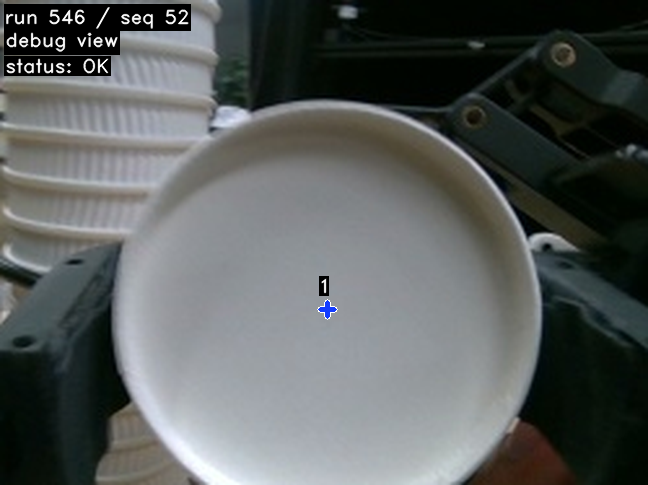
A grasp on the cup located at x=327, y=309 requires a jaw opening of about 6.1 centimetres.
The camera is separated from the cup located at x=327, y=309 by 8.8 centimetres.
